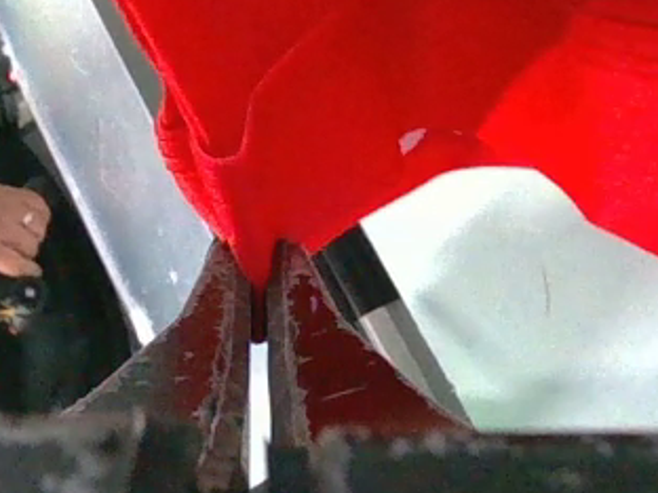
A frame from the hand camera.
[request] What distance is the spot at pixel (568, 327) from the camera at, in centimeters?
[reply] 22.1
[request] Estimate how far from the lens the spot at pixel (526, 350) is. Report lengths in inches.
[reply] 9.6
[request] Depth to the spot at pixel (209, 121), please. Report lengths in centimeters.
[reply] 12.0
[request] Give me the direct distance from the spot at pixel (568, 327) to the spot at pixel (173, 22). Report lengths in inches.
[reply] 5.5
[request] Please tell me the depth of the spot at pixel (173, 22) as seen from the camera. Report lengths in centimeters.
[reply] 11.5
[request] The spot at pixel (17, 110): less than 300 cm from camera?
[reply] Yes
